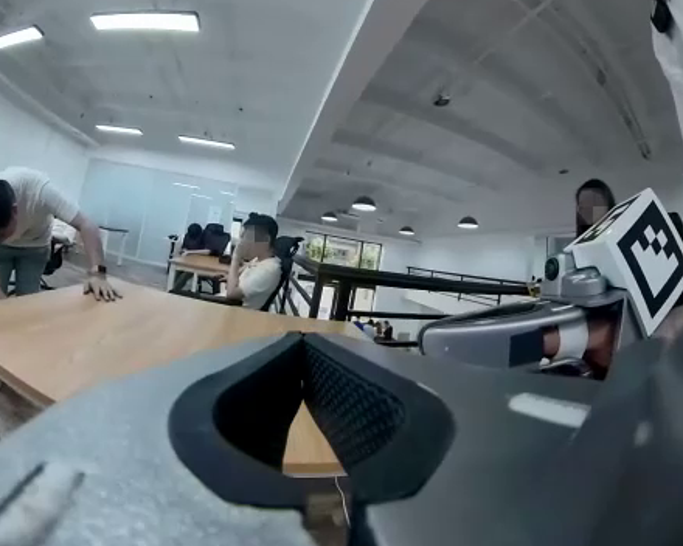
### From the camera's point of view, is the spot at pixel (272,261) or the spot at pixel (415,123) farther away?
The more distant is the spot at pixel (415,123).

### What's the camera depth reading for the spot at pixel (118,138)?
3.47 meters, roughly.

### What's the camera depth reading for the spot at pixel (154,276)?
About 3.68 meters.

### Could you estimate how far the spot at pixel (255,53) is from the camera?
That's 2.20 meters.

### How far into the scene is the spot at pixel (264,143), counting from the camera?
Somewhere near 5.09 meters.

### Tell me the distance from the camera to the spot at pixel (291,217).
Approximately 6.27 meters.

